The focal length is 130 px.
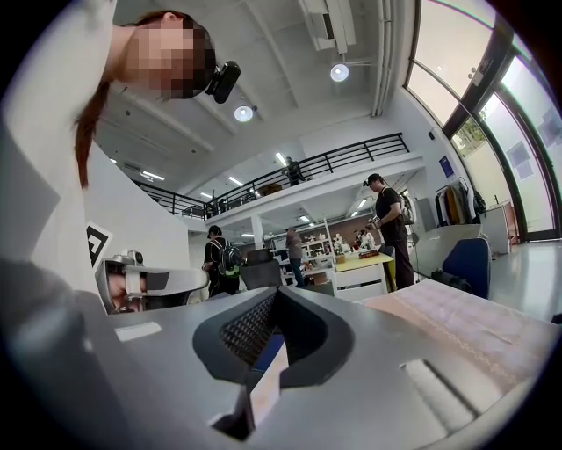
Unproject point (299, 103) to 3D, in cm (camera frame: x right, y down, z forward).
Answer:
(71.4, -440.9, 389.1)

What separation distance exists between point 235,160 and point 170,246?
4211mm

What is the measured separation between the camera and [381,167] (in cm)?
289.2

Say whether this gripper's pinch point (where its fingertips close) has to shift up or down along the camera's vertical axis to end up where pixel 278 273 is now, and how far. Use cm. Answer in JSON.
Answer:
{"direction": "down", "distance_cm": 57.5}

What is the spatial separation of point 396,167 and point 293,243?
3.466m

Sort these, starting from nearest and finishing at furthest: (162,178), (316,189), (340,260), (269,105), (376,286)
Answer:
(376,286), (340,260), (316,189), (269,105), (162,178)

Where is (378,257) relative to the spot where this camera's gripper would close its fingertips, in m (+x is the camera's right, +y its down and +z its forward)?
(1.254, 0.388, 1.339)

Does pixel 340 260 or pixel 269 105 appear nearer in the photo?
pixel 340 260

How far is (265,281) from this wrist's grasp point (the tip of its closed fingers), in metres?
1.488

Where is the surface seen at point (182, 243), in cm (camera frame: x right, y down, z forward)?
(-223.4, 48.4, 259.2)

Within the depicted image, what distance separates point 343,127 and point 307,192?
9.431 ft

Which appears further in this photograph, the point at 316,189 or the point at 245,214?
the point at 245,214

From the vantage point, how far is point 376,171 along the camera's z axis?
2.944 m

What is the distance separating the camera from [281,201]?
386.1cm

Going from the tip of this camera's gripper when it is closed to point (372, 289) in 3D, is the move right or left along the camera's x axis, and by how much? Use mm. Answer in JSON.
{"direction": "right", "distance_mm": 627}

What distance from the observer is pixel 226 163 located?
205.96 inches

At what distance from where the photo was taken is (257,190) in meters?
4.660

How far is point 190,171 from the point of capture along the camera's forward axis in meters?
6.049

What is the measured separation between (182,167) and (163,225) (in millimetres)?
5223

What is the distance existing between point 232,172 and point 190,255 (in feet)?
15.207

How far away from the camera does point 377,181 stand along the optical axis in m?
1.655

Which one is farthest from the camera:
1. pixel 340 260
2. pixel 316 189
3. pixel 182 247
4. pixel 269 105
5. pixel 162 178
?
pixel 162 178

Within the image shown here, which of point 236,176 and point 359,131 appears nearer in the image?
point 359,131

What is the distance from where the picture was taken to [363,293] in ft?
2.456

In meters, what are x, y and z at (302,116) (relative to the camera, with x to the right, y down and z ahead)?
(0.820, -3.965, 4.141)

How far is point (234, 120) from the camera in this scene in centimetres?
439.8

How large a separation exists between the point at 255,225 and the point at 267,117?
4326mm
